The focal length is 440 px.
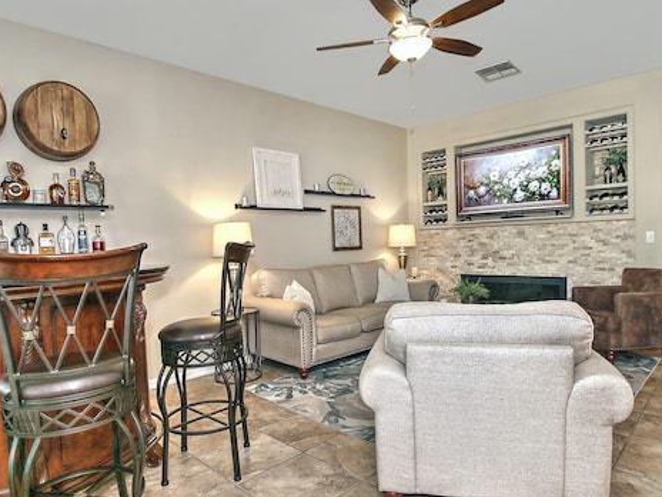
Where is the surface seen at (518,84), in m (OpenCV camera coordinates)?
(2.00, -1.74, 4.70)

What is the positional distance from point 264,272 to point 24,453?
8.99 ft

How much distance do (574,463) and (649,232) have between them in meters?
3.79

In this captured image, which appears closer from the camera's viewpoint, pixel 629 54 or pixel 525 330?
pixel 525 330

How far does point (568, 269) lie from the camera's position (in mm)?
4971

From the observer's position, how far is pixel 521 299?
532 cm

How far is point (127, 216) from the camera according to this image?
362 cm

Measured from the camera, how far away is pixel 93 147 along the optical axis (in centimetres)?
344

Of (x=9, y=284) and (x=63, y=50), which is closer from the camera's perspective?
(x=9, y=284)

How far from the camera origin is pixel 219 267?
4265mm

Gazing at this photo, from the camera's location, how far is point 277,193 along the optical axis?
185 inches

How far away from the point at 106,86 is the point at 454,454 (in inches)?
142

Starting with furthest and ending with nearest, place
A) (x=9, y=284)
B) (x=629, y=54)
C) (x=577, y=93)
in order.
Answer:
(x=577, y=93) → (x=629, y=54) → (x=9, y=284)

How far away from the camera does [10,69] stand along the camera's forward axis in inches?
122

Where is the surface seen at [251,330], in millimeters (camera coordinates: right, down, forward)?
(-774, 807, 4293)

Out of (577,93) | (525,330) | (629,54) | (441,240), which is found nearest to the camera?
(525,330)

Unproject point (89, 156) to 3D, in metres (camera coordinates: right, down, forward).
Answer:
(-1.86, -0.71, 3.43)

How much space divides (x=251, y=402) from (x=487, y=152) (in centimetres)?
419

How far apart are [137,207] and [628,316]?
430 centimetres

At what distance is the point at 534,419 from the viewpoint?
162 cm

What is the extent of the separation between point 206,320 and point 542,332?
64.1 inches

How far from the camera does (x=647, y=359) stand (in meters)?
3.98

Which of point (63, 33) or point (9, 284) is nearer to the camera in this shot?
point (9, 284)
